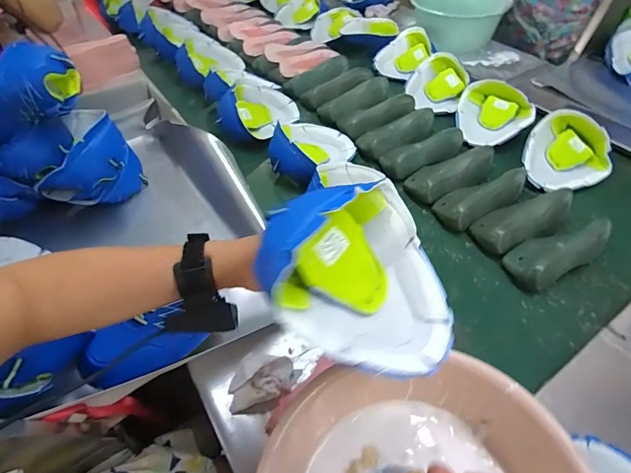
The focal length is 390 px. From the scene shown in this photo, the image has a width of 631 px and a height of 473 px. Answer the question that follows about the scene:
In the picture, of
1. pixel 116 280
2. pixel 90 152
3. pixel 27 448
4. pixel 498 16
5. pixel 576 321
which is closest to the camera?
pixel 116 280

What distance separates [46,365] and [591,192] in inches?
40.36

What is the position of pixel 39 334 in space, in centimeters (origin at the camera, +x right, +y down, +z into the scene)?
(-25.0, 8.9, 36.0)

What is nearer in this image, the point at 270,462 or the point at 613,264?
the point at 270,462

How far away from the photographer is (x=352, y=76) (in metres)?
1.079

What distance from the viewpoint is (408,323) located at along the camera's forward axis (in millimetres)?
388

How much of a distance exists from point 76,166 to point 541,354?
0.819 meters

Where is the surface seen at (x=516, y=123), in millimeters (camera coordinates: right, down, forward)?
(512, -288, 963)

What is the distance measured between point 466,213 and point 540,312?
22.0 centimetres

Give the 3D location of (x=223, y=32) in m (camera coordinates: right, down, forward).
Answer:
(-0.326, -0.728, 1.383)

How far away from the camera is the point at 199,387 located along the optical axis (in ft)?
1.755

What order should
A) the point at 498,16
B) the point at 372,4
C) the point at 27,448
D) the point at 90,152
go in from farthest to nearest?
1. the point at 372,4
2. the point at 498,16
3. the point at 90,152
4. the point at 27,448

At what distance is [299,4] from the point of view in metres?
1.542

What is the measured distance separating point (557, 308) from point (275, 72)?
1.019 m

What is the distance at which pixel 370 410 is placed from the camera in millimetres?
483

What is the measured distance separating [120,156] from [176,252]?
44.3 centimetres

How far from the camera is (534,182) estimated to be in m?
0.841

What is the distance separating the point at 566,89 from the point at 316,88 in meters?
0.725

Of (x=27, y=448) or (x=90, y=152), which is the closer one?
(x=27, y=448)

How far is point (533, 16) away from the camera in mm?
1220

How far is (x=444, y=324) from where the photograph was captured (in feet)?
1.271

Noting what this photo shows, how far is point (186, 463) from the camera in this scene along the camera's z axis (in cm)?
50.6
